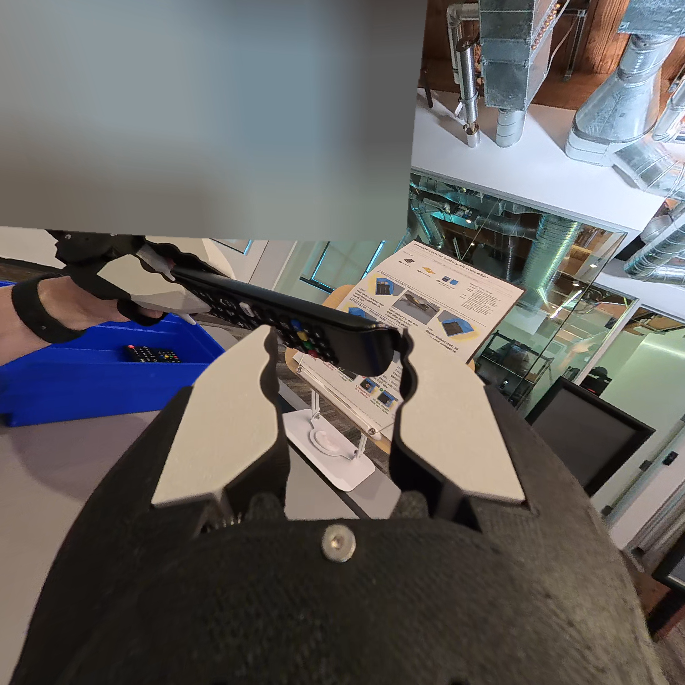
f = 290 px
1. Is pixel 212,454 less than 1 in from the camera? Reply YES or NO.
NO
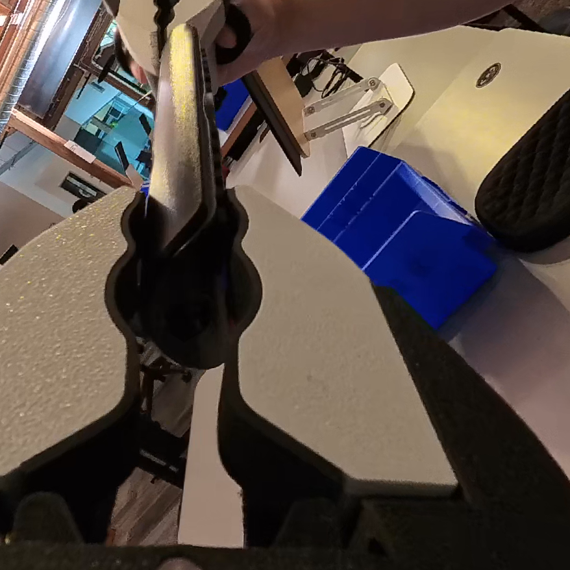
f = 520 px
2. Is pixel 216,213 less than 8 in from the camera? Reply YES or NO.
YES
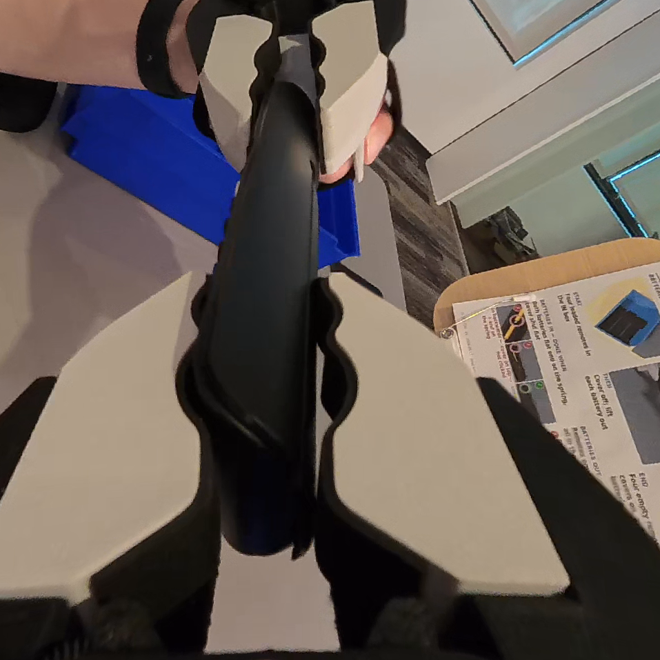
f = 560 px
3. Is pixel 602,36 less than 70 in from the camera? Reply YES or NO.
NO
